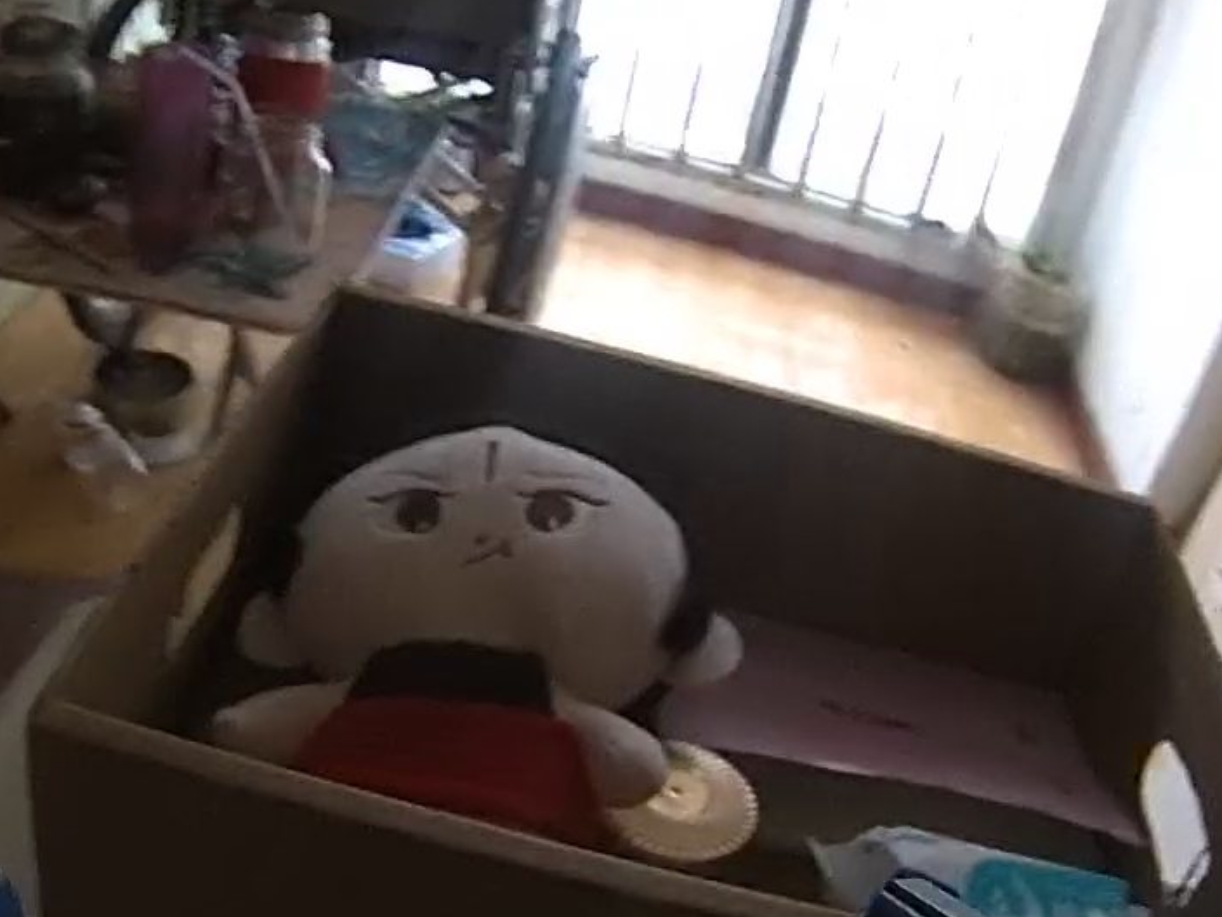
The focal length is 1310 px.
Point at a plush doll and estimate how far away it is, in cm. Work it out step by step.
Location: (483, 600)
Edges: (286, 564), (694, 683)
Span in pixels = √((694 - 286)² + (683 - 564)²) = 425 px
True span ≈ 14.0 cm
Depth = focal length × true span / span in pixels = 1310 × 14.0 / 425 = 43.2 cm
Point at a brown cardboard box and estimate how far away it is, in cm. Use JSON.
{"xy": [250, 905], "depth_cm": 30.7}
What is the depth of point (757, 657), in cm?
51.7
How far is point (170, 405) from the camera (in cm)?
155.4
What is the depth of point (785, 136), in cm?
225.1
